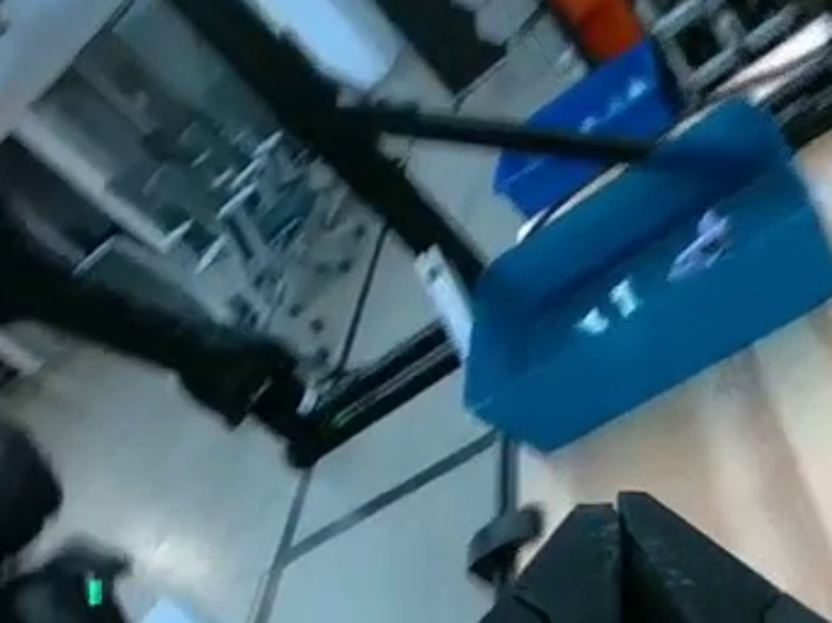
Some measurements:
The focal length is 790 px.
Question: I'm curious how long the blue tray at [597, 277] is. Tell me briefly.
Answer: around 27.0 centimeters

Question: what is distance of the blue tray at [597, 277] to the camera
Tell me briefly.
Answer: Depth: 64.4 centimeters.

